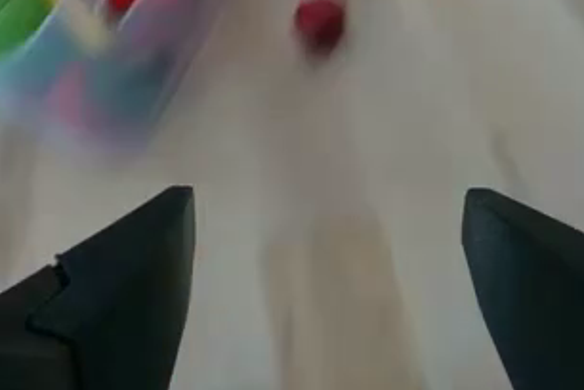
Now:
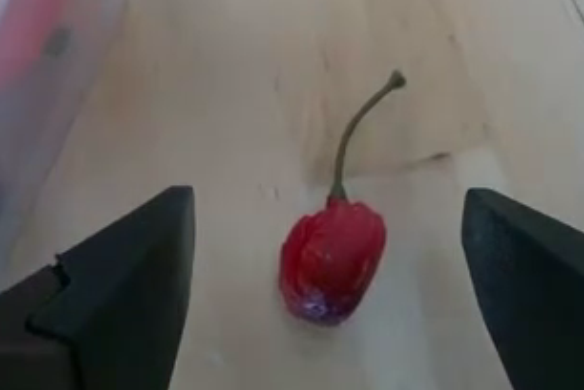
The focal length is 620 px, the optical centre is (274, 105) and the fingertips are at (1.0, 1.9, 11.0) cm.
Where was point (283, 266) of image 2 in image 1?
[294, 25]
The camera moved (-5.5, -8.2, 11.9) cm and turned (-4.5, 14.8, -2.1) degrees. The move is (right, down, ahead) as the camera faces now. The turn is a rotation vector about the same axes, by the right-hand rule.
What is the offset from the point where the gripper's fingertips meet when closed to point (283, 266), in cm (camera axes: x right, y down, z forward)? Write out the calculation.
Same point in image 1: (294, 25)
Lens distortion: small
Corrected for the turn = (294, 25) rotated by (4.5, -14.8, 2.1) degrees = (135, -30)
Parallax in y = -30 - 266 = -296 px
Pixels from centre = -30 - 105 = -135 px
Depth = (focal length * move down - pixels from centre * move ahead) / parallax = (620 * (-8.2) - (-135) * 11.9) / (-296) = (-5084 - (-1606.5)) / (-296) = -3477.5 / (-296) = 11.7 cm
Right of the camera = (x - centre x) * depth / focal length = (283 - 274) * 11.7 / 620 = 0.2 cm
Down from the camera = (y - centre y) * depth / focal length = (266 - 105) * 11.7 / 620 = 3.0 cm
From the fingertips = (right, down, depth) - fingertips = (0.2, 3.0, 11.7) - (1.0, 1.9, 11.0) = (-0.8, 1.1, 0.7) cm
Would the fingertips close on that exact spot? maybe
